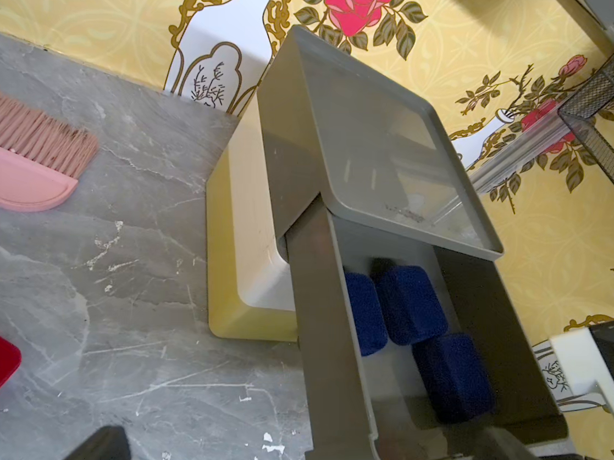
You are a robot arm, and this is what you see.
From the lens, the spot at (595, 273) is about 71.8 centimetres away.
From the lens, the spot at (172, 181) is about 45.0 centimetres away.
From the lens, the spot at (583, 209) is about 75.3 centimetres away.
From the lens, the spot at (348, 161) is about 28.2 centimetres away.
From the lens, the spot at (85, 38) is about 46.9 centimetres away.
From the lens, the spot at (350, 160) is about 28.3 centimetres away.
